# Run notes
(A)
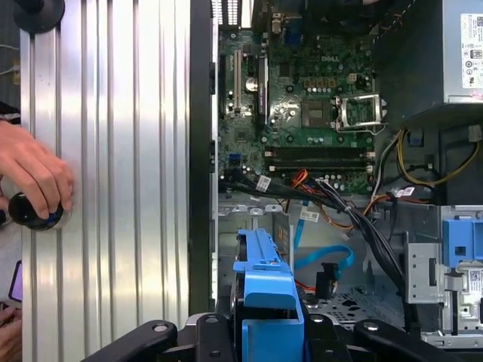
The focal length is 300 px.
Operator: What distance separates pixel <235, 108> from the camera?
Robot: approximately 43.1 centimeters
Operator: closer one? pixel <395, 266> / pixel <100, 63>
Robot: pixel <395, 266>
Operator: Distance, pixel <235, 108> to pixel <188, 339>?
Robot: approximately 36.3 centimeters
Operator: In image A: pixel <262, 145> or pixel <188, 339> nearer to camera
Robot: pixel <188, 339>
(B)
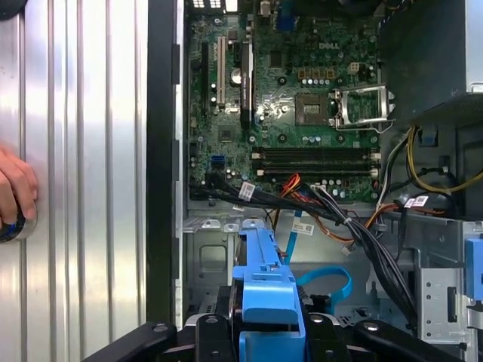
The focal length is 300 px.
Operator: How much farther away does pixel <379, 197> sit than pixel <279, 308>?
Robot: approximately 27.9 centimeters
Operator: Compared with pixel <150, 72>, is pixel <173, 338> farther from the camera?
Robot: no
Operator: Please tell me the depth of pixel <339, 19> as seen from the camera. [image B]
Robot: approximately 38.7 centimeters
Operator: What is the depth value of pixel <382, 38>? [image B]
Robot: approximately 38.7 centimeters
